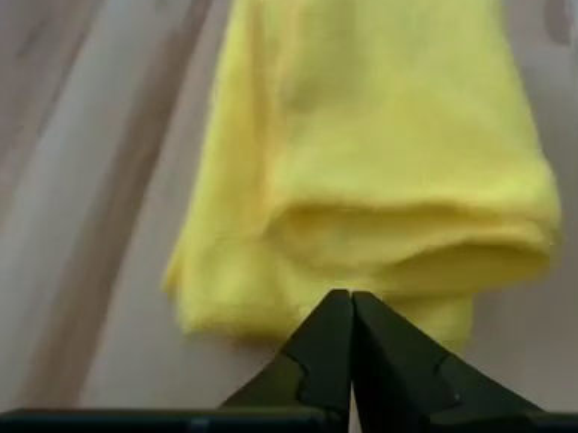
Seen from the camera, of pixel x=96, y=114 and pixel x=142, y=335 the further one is pixel x=96, y=114.
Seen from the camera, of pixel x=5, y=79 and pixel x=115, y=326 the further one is pixel x=5, y=79.
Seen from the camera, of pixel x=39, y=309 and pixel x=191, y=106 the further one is pixel x=191, y=106.
